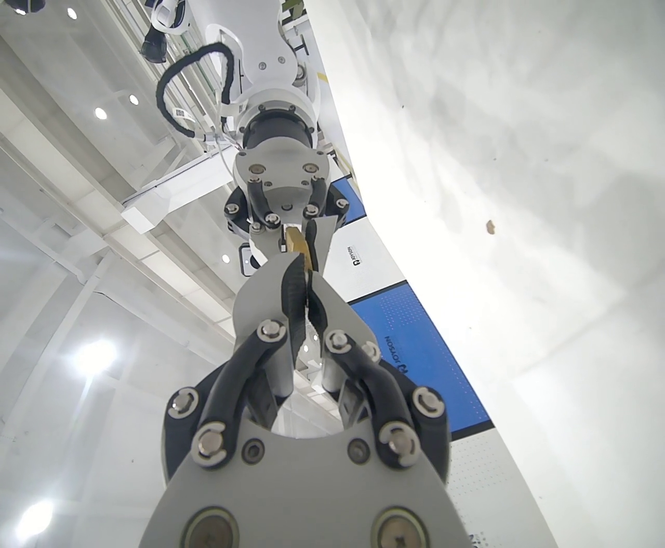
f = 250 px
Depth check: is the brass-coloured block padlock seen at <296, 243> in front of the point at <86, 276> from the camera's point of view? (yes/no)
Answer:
Yes
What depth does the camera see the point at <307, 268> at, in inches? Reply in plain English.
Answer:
The point at <307, 268> has a depth from the camera of 5.1 inches.
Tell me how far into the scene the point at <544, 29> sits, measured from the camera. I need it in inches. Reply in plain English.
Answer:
From the viewpoint of this photo, the point at <544, 29> is 3.8 inches away.
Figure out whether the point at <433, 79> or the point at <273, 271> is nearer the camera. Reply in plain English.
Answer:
Between the point at <273, 271> and the point at <433, 79>, the one closer to the camera is the point at <273, 271>.
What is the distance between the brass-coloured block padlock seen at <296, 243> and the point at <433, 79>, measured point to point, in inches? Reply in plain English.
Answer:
As the crow flies, the brass-coloured block padlock seen at <296, 243> to the point at <433, 79> is 7.8 inches.
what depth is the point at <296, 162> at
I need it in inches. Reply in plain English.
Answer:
The range from the camera to the point at <296, 162> is 7.2 inches.
